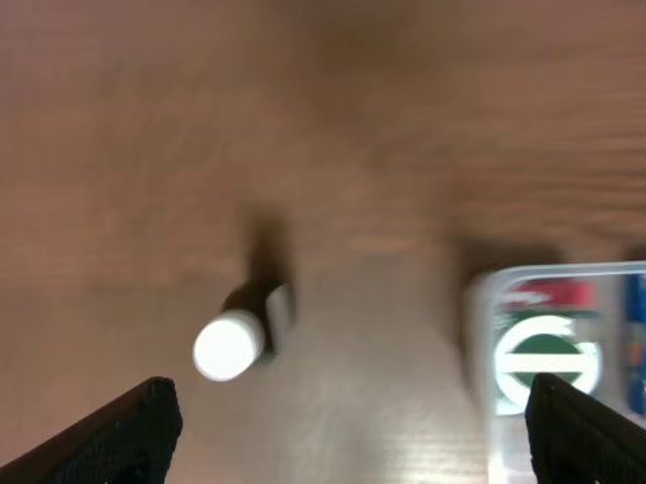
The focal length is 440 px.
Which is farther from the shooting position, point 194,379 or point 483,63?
point 194,379

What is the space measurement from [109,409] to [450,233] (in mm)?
281

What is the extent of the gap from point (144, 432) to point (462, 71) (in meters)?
0.320

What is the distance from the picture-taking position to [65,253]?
35.5 cm

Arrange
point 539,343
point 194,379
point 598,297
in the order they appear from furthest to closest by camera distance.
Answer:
1. point 194,379
2. point 598,297
3. point 539,343

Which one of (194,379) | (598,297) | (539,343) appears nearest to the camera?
(539,343)

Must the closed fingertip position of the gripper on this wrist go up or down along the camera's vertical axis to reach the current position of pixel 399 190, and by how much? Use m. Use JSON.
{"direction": "up", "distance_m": 0.073}

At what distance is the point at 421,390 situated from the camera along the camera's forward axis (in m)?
0.325

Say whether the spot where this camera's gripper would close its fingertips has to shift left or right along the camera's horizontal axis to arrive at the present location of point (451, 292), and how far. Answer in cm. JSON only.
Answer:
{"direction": "right", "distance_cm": 9.3}

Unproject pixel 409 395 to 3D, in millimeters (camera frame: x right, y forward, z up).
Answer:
(66, 326, -116)

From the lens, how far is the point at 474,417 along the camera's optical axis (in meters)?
0.320

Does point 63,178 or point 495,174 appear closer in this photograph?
point 495,174

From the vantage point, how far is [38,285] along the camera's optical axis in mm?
358

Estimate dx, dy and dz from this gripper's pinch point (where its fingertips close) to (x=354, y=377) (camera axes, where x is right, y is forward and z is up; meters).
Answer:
(0.021, 0.235, -0.068)

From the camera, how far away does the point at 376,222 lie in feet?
1.078

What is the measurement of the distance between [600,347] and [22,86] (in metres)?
0.493

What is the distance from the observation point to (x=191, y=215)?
1.128 ft

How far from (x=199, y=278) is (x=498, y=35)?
292 mm

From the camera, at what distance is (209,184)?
342mm

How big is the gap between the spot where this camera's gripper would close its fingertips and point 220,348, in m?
0.143

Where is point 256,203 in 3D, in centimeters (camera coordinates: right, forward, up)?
(-5.1, 33.8, 2.9)

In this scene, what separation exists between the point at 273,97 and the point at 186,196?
0.102 m

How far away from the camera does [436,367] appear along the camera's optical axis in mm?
324

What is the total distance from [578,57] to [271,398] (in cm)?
34.5

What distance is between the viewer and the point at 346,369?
33.1 cm

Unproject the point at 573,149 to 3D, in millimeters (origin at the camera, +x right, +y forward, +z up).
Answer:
(186, 313, 68)
